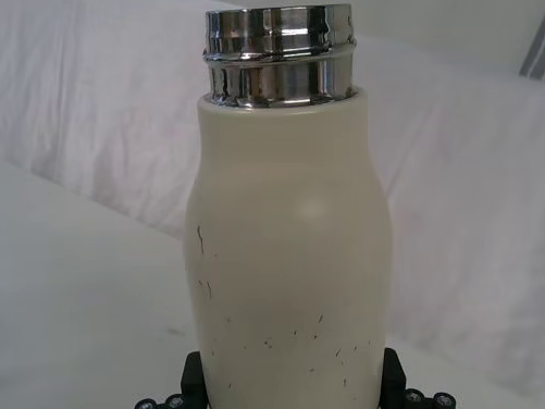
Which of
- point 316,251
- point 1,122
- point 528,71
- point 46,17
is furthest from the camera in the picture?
point 1,122

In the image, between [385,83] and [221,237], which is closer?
[221,237]

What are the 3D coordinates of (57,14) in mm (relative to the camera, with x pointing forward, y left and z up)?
(665, 328, 289)

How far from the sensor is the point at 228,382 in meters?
0.140

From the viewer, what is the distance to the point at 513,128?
1.482 feet

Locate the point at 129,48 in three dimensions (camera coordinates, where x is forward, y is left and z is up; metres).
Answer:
(0.625, 0.205, 0.224)

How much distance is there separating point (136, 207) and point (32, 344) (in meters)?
0.354

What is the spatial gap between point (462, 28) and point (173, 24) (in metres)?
0.424

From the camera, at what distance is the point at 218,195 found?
0.120m

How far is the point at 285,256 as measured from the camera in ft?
0.382

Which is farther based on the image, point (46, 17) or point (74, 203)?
point (46, 17)

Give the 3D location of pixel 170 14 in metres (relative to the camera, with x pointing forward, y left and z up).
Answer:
(0.589, 0.138, 0.256)

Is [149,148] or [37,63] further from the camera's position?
[37,63]

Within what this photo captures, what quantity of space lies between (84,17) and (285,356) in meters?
0.673

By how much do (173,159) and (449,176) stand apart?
37.9 cm

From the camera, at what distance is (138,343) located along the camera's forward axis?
380 millimetres

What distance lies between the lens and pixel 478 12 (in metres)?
0.636

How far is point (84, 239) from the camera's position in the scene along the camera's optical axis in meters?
0.527

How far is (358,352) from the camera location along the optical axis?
0.447 ft

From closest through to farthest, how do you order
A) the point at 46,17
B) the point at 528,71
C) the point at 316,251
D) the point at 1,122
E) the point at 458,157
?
the point at 316,251 < the point at 458,157 < the point at 528,71 < the point at 46,17 < the point at 1,122

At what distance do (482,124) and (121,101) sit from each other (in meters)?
0.495

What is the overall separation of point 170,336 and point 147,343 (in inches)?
0.95

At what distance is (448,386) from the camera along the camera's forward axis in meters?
0.428
